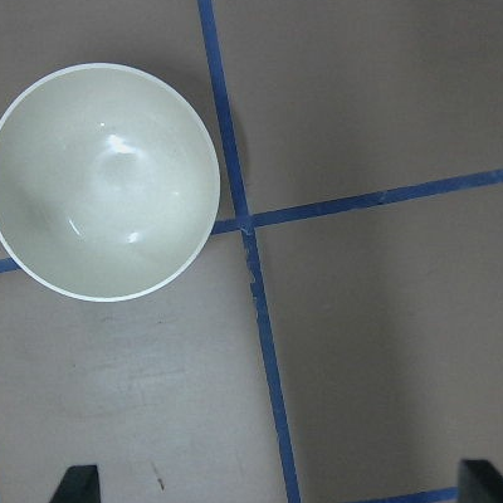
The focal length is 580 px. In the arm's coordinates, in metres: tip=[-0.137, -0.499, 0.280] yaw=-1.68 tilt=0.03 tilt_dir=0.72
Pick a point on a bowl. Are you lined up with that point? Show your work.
Bowl: at (102, 180)
Going straight down, the gripper lands at: (256, 304)
Gap right in the image ≈ -0.114 m
Gap up in the image ≈ 0.097 m
Image right, in the arm's axes = (cos(yaw), sin(yaw)) = (cos(-1.68), sin(-1.68)) = (-0.109, -0.994)
Image up, in the arm's axes = (-sin(yaw), cos(yaw)) = (0.994, -0.109)
Move = gap right × image right + gap up × image up = -0.114 × (-0.109, -0.994) + 0.097 × (0.994, -0.109) = (0.109, 0.103) m
Goal = tip + move = (-0.137, -0.499) + (0.109, 0.103) = (-0.028, -0.396) m
Distance to move = √(0.109² + 0.103²) = 0.150 m
Lined up (within 0.02 m)? 0.150 ≥ 0.02, so no
